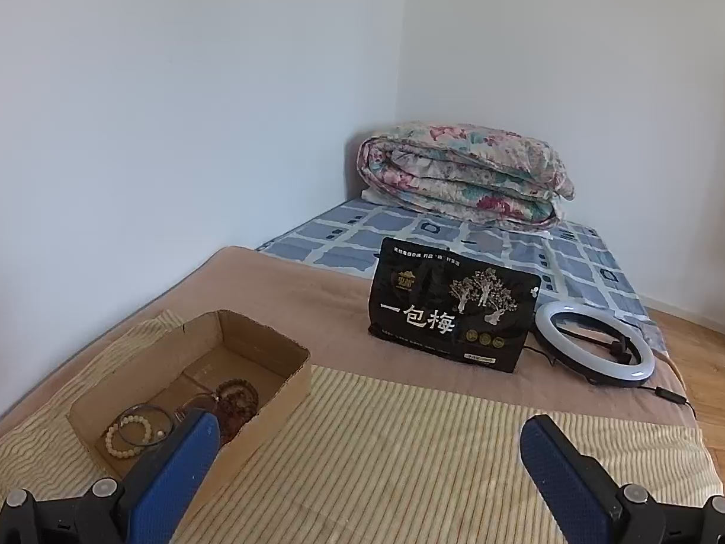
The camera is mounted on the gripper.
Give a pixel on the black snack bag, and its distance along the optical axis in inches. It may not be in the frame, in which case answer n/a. (x=452, y=306), 20.1 inches
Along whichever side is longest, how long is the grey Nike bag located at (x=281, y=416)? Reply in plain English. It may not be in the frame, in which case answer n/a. n/a
